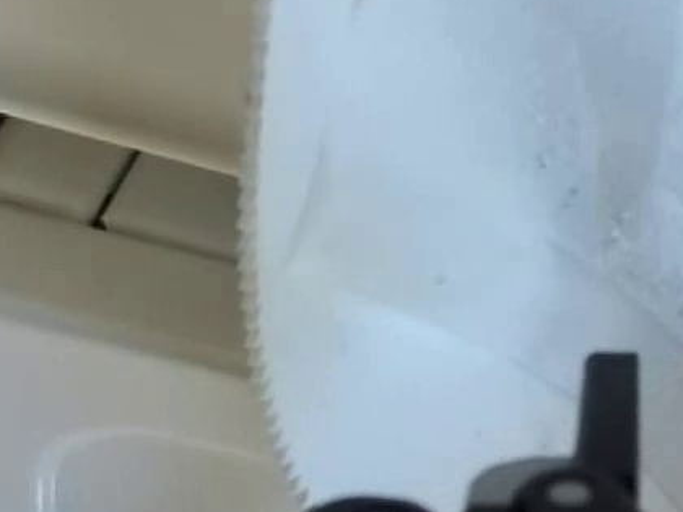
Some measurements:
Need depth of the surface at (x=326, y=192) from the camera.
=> That's 22.8 cm.
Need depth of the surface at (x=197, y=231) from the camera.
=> That's 36.5 cm.
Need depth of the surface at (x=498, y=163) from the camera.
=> That's 25.6 cm.
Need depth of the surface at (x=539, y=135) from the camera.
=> That's 24.9 cm.
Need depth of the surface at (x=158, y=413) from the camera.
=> That's 35.9 cm.
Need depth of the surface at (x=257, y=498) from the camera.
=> That's 37.9 cm.
